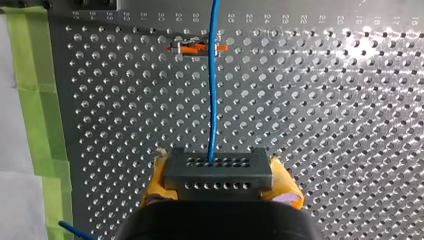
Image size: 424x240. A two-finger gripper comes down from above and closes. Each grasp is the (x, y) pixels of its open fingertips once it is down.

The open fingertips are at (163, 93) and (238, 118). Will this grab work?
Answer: No

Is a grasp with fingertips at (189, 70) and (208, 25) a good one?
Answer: Yes

